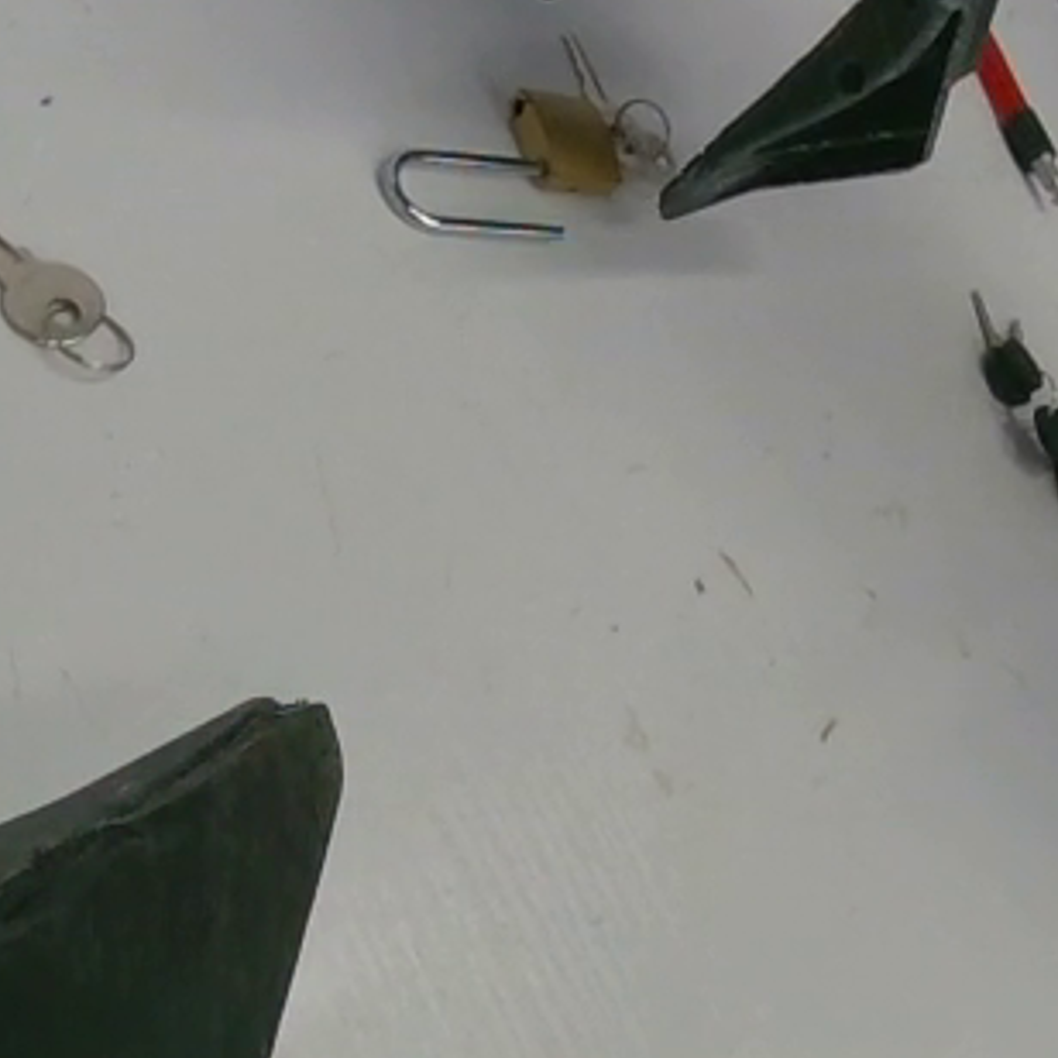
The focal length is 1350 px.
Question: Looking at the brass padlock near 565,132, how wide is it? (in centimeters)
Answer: That'd be about 3.2 cm.

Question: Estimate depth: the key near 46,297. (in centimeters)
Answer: 26.8 cm or so.

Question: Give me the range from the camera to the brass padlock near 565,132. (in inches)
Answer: 15.3 in from the camera.

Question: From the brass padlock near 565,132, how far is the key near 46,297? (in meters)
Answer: It's about 0.166 m.

